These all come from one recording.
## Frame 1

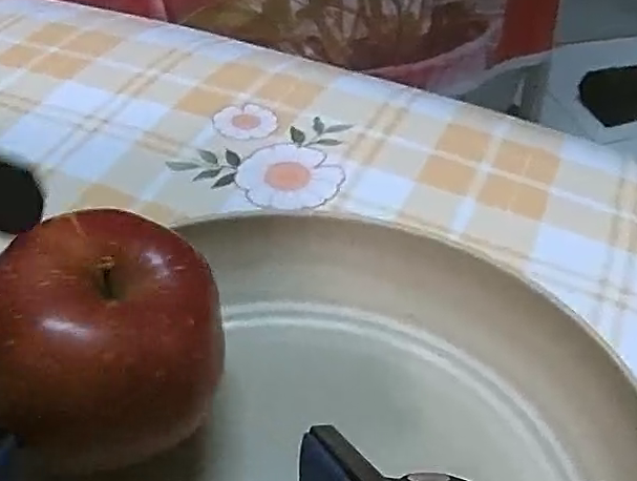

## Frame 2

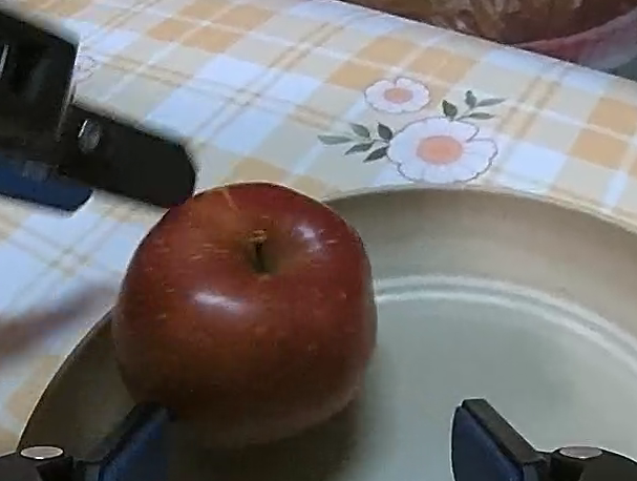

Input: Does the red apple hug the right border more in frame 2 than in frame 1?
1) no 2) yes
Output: 2) yes
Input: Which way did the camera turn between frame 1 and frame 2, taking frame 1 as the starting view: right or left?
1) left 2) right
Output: 1) left
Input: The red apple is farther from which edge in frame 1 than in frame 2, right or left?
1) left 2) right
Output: 2) right
